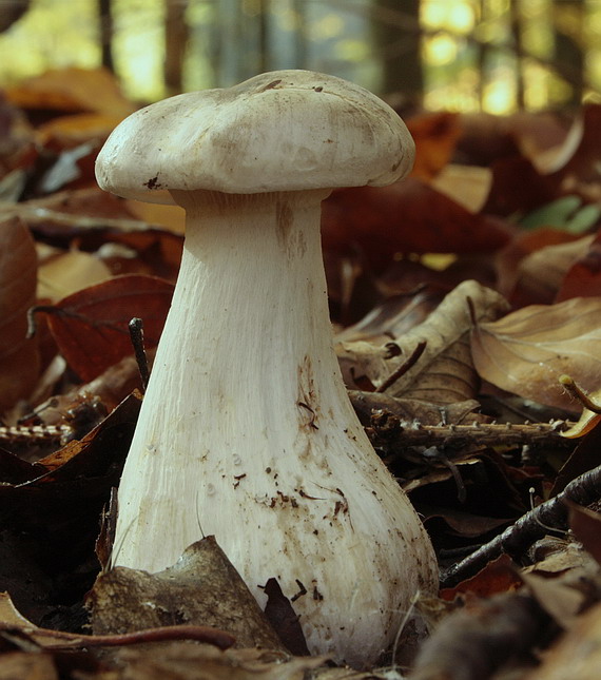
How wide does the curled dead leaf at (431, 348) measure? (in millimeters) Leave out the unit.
30
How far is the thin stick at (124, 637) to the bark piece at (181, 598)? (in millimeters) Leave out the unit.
20
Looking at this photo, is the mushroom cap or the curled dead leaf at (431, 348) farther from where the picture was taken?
curled dead leaf
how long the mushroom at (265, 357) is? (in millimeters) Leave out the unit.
125
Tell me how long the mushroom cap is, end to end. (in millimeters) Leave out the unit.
64
